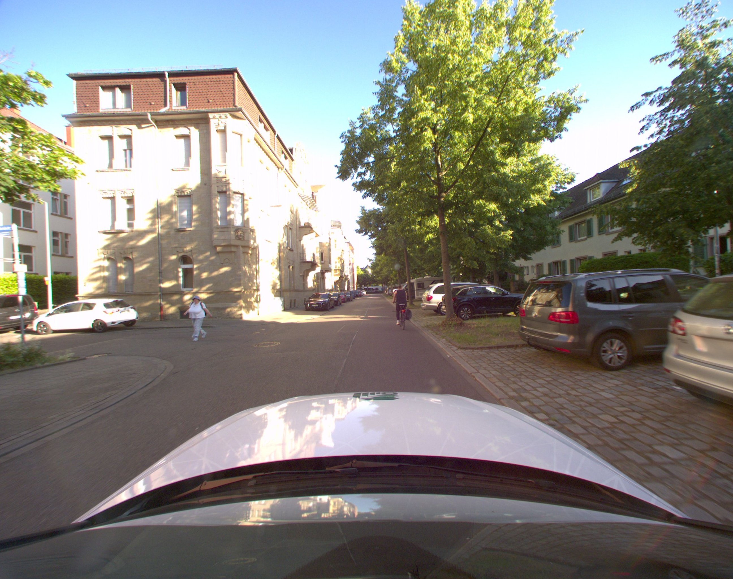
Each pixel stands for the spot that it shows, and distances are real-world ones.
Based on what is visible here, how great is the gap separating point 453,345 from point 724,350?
15.3 feet

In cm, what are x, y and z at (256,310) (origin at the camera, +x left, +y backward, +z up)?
(749, -1788, -144)

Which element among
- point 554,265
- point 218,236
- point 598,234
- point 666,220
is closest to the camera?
point 666,220

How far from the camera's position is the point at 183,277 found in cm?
1678

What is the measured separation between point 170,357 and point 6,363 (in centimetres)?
335

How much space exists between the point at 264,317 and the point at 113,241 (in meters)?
9.65

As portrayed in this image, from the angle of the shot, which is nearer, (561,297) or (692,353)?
(692,353)

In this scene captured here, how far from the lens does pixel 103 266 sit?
16.1 meters

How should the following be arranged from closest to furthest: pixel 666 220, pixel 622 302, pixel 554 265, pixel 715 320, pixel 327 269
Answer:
pixel 715 320 < pixel 622 302 < pixel 666 220 < pixel 554 265 < pixel 327 269

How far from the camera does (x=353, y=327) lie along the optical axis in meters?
11.3

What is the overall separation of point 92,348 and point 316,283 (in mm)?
26912

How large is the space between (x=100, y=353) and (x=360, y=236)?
18170mm

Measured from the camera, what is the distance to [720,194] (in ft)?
21.9

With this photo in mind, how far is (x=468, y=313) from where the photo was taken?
12.3m

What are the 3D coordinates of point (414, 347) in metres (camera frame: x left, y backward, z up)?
(-1.10, -7.08, -1.50)

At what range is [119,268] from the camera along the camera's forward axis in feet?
52.6

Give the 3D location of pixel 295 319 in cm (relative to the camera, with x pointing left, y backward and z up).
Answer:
(435, -1563, -180)

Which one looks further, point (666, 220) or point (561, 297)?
point (666, 220)

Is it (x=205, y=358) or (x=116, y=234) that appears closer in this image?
(x=205, y=358)

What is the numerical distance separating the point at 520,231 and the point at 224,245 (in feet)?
59.8

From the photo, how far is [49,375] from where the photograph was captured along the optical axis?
566cm

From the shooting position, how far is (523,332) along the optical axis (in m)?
5.62

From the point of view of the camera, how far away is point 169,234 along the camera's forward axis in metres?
16.1
